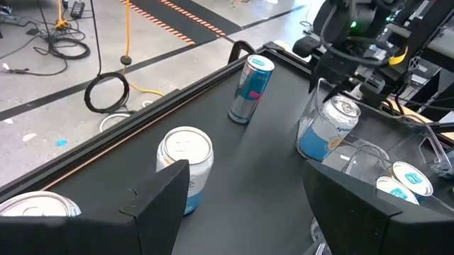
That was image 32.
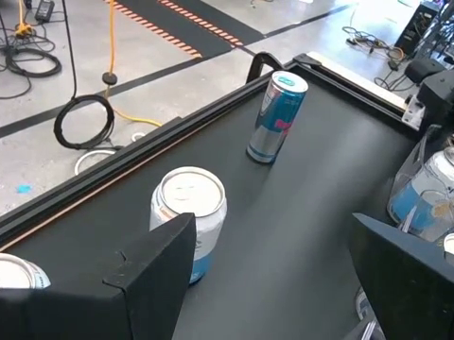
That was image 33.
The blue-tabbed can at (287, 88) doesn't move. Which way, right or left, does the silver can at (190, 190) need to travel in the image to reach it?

right

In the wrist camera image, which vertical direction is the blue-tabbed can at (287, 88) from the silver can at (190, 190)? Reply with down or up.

up

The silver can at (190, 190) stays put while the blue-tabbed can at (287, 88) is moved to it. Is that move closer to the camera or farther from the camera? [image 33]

closer

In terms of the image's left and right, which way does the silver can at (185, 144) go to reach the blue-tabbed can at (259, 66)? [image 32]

right

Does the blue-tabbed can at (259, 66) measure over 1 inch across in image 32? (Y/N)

Y.

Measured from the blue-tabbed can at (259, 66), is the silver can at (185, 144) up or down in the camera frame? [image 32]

down

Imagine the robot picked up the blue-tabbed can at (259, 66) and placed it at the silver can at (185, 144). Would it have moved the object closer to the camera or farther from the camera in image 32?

closer

